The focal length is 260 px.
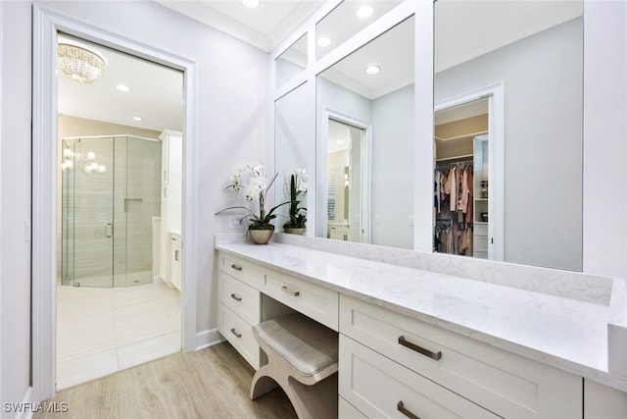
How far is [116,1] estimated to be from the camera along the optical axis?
1.74 metres

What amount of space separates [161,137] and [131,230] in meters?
1.51

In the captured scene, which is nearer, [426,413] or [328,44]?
[426,413]

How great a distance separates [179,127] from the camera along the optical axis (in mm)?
4641

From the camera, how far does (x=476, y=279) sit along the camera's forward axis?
1.12m

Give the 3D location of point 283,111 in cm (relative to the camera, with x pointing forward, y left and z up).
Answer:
(238, 28, 90)

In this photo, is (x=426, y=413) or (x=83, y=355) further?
(x=83, y=355)

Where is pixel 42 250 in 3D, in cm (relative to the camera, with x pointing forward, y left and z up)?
(147, 155, -24)

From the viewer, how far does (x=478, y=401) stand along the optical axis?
661 millimetres

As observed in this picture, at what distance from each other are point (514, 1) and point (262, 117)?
192 centimetres

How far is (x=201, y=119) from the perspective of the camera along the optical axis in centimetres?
209

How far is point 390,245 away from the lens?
1546 millimetres

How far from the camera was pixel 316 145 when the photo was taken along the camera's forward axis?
2066 mm

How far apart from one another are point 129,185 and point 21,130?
3.07 m

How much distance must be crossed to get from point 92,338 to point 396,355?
8.53 feet

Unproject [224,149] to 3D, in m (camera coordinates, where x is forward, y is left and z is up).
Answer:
(2.22, 0.77, 0.52)

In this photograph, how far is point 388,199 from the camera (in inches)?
63.6

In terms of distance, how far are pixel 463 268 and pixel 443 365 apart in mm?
574

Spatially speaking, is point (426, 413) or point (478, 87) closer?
point (426, 413)

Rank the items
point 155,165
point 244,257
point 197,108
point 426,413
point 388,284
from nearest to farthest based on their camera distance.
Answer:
point 426,413
point 388,284
point 244,257
point 197,108
point 155,165

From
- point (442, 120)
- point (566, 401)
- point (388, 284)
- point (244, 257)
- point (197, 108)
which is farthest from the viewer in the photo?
point (197, 108)

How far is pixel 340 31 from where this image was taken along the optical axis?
1.84 meters

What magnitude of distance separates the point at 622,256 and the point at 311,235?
161 cm
